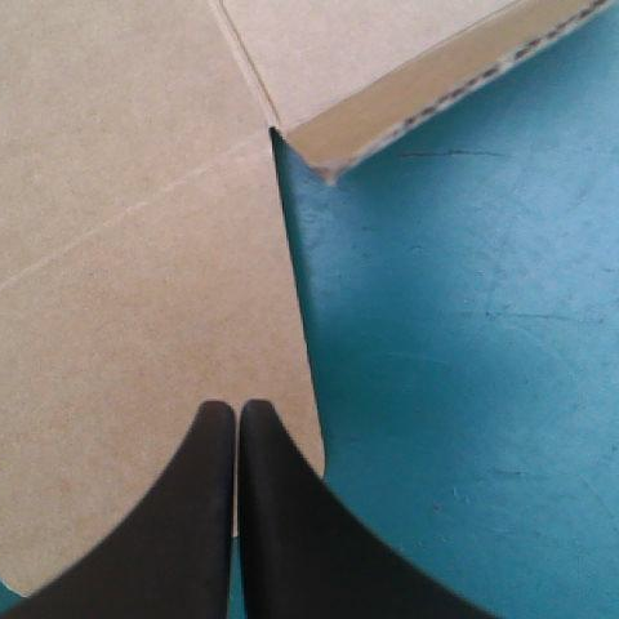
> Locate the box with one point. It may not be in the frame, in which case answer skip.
<48, 232>
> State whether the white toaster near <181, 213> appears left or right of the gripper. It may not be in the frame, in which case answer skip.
skip
